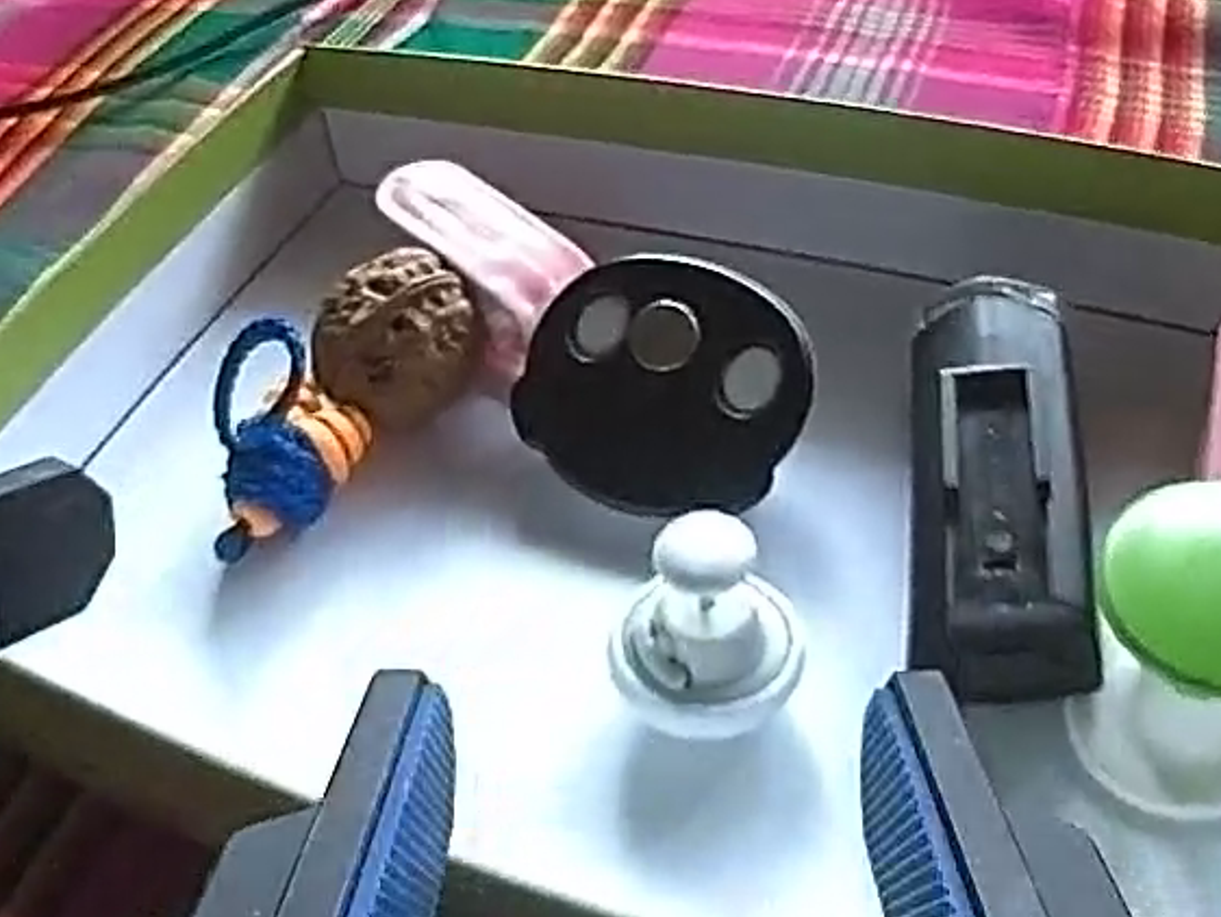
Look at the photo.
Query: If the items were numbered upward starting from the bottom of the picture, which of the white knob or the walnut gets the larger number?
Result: The walnut
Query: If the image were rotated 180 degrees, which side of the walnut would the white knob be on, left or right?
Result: Left
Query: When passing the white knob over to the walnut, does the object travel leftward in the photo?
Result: Yes
